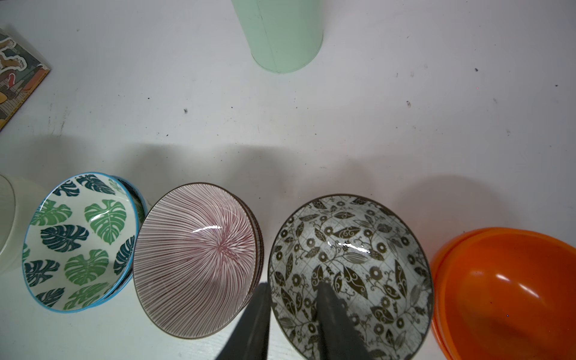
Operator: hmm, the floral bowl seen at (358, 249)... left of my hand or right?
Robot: Right
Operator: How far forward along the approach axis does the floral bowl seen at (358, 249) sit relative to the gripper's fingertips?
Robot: About 3.2 in
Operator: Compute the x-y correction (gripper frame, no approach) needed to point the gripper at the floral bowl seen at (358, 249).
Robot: 2.5 in right, then 2.1 in down
